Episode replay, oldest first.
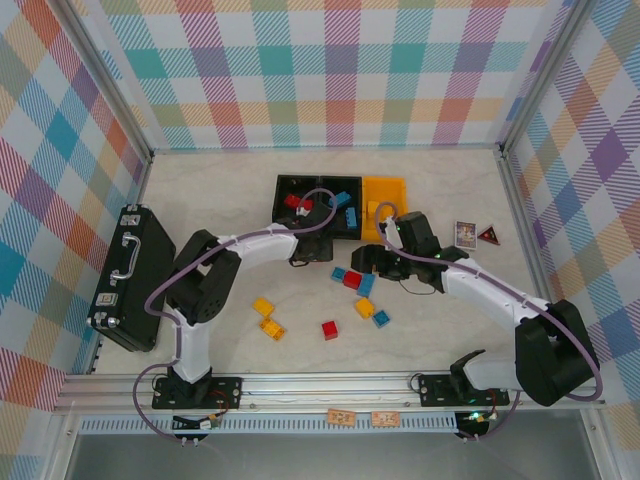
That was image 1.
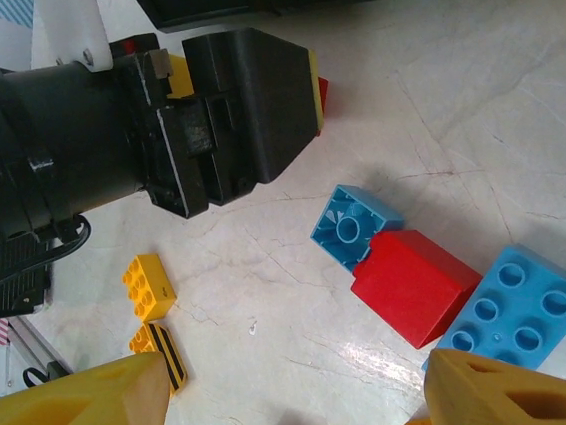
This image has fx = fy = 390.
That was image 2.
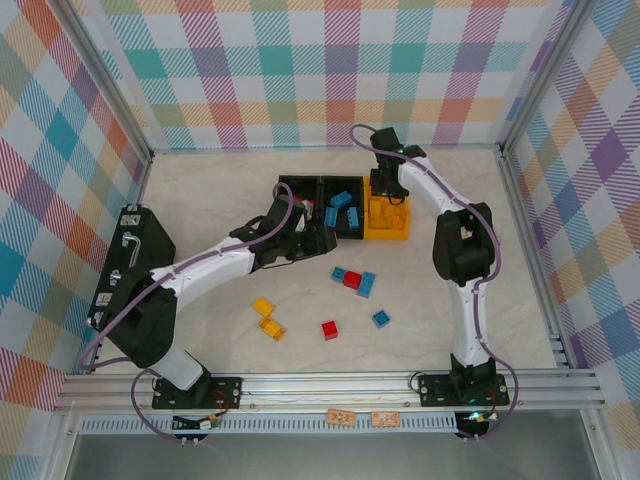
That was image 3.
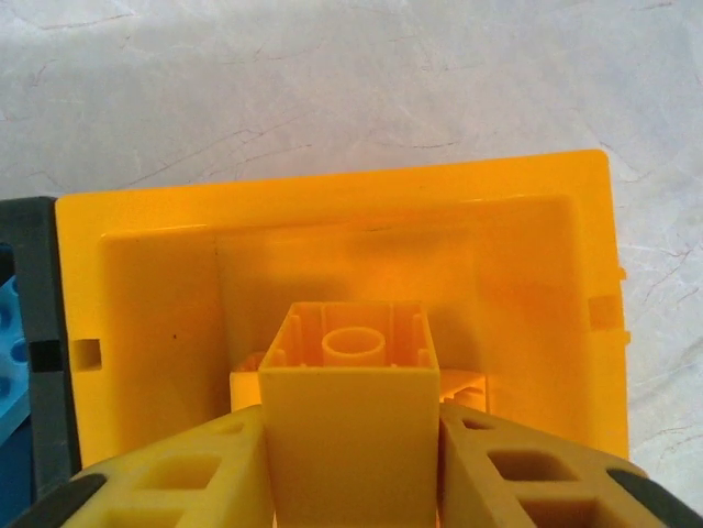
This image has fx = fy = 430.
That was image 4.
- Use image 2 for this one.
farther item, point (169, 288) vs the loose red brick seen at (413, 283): Point (169, 288).
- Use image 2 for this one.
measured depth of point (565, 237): 5.7 inches.
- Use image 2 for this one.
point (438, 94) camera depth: 7.1 inches.
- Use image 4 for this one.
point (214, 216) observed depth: 3.6 inches.
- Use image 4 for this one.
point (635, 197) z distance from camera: 6.5 inches.
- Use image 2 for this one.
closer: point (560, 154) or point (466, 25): Point (560, 154).
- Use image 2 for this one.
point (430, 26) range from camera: 7.2 inches.
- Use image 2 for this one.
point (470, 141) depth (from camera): 6.7 inches.
